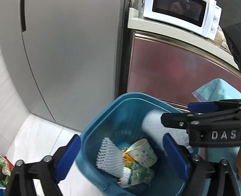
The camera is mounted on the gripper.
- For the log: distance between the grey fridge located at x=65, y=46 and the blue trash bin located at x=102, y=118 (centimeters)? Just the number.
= 36.2
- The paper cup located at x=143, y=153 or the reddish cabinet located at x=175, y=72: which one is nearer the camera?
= paper cup
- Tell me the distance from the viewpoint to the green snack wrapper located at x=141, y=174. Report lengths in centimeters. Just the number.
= 26.2
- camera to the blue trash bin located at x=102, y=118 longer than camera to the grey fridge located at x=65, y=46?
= no
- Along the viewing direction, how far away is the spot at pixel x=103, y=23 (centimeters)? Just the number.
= 31.0
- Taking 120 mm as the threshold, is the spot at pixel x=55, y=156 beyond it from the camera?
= no
